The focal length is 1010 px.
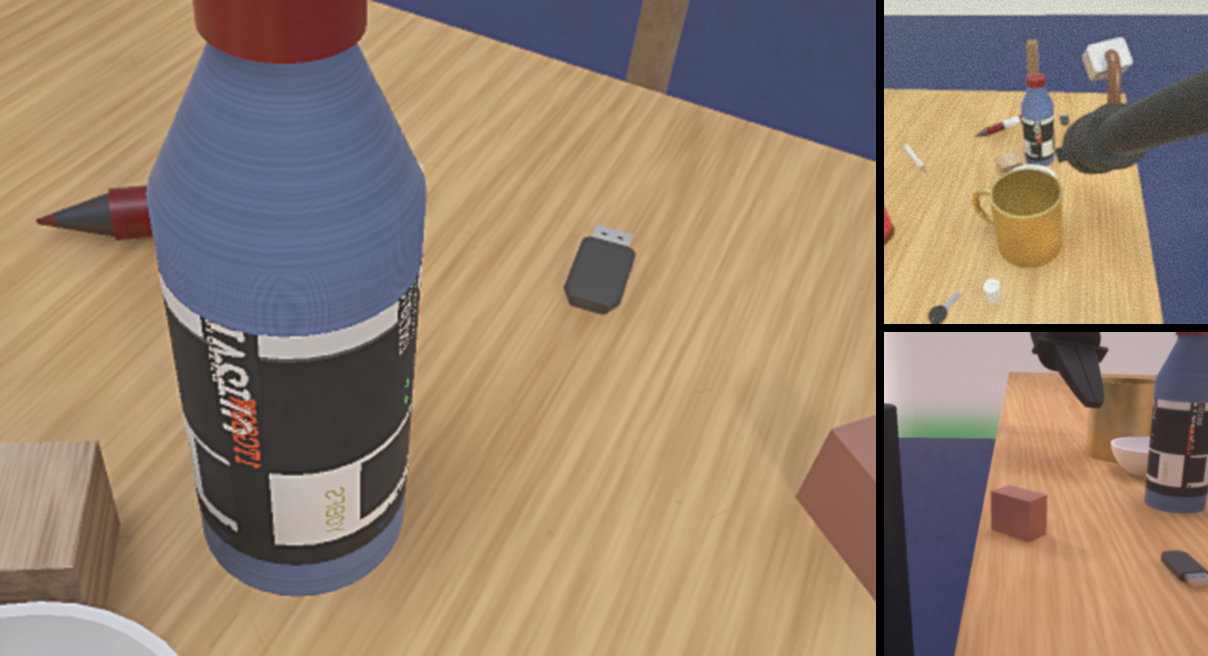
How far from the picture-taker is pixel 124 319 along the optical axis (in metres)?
0.332

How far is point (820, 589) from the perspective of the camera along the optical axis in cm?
27.5

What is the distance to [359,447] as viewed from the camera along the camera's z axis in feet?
0.748

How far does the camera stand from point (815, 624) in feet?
0.875

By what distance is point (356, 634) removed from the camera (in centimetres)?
25.7

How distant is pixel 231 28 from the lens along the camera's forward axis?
0.167 metres

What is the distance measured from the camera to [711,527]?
0.942ft

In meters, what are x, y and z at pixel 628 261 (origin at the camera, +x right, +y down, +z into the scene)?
(0.068, -0.024, 0.359)

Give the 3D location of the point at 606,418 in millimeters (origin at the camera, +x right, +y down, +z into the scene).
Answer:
(53, 28, 314)

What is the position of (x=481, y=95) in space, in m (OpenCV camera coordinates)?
(0.019, -0.103, 0.445)

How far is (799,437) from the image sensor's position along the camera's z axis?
1.030ft

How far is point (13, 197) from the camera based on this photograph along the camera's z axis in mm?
372

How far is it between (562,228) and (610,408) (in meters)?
0.090
